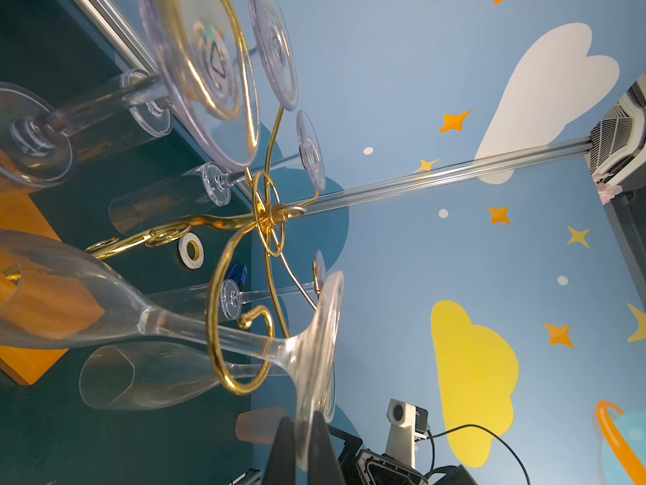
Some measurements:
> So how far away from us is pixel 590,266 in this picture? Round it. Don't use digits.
Seventy-one centimetres
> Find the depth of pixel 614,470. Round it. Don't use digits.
Fifty-seven centimetres
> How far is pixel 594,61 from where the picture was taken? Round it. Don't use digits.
Sixty centimetres
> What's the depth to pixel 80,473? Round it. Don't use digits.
Twenty-nine centimetres
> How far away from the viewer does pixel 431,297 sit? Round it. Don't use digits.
Seventy-six centimetres
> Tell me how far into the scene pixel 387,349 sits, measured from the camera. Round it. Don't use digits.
Seventy-three centimetres
